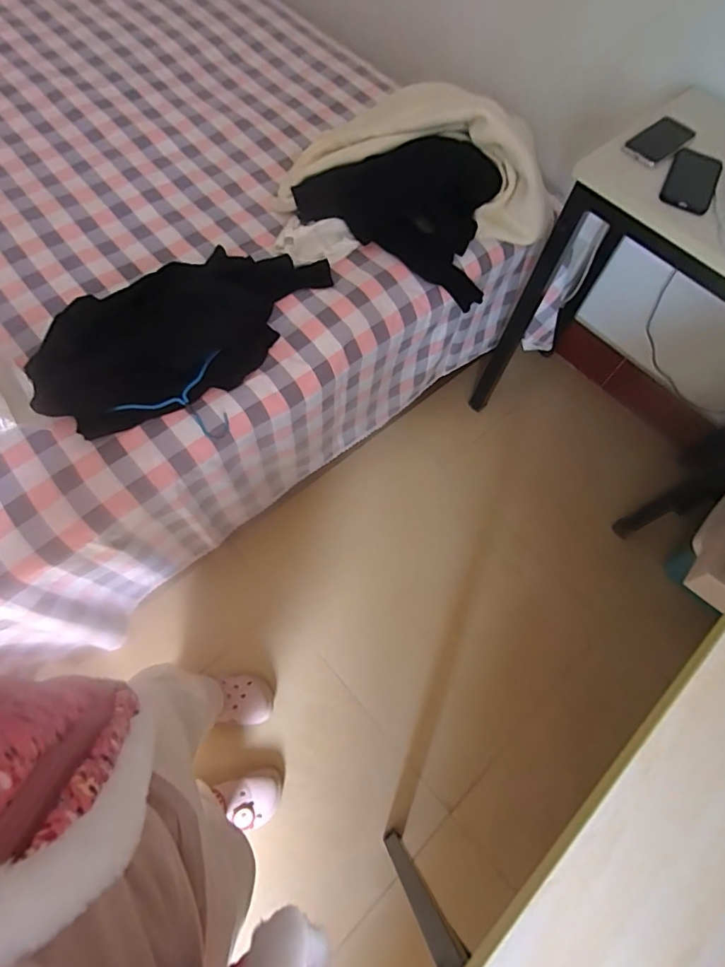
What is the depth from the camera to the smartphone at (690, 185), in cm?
81.8
